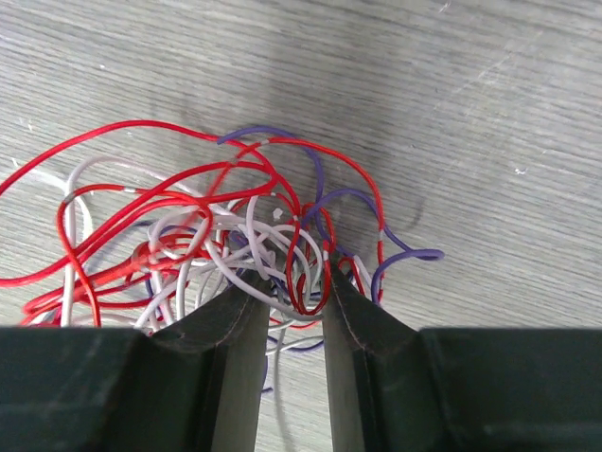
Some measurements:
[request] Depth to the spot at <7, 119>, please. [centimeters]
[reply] 14.4
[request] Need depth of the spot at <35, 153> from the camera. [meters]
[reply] 0.150
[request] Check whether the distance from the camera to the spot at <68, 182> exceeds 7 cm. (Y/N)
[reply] Y
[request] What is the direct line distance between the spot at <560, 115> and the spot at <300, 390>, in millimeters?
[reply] 169
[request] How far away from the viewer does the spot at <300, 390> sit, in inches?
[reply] 7.8
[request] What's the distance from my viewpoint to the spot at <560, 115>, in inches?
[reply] 4.1
